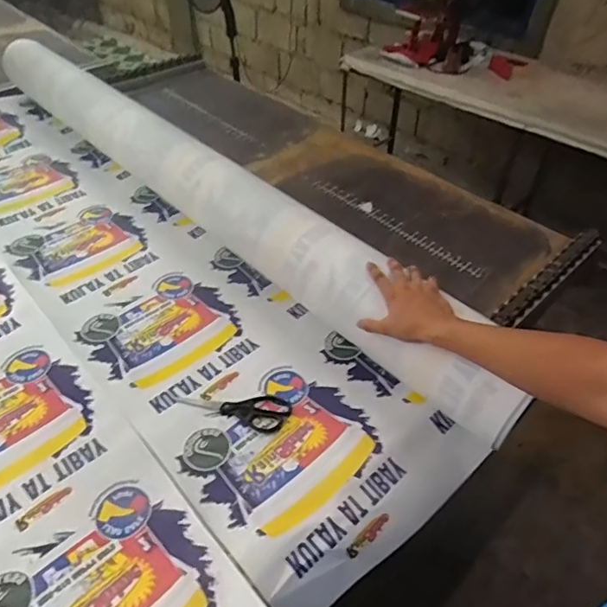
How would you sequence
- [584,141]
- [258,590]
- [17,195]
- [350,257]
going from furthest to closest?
[584,141] > [17,195] > [350,257] > [258,590]

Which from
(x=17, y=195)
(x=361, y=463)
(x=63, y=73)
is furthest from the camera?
(x=63, y=73)

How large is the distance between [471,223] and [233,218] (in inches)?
23.18

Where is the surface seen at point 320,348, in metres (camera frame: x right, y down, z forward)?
(0.032, 0.086, 0.927)

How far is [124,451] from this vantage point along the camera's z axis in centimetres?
77.4

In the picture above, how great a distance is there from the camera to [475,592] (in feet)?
4.35

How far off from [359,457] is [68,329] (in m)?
0.61

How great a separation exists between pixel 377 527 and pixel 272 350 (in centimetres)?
36.5

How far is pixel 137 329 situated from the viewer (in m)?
0.97

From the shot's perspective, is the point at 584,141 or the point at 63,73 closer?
the point at 63,73

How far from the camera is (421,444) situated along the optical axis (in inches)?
31.28

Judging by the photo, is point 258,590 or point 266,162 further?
point 266,162

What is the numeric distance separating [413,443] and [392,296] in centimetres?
24.5

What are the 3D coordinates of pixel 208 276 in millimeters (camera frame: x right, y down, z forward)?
(-208, -60, 1081)

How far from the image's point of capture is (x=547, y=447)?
56.90 inches

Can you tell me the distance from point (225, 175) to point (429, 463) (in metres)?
0.69

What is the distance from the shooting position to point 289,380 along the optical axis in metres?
0.88

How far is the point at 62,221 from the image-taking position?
1.24m

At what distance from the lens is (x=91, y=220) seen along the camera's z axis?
4.081 feet

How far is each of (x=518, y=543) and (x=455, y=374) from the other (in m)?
0.97

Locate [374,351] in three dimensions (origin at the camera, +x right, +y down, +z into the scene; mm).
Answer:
(117, 79, 809)

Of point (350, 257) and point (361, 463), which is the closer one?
point (361, 463)

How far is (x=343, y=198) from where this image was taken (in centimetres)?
132.7
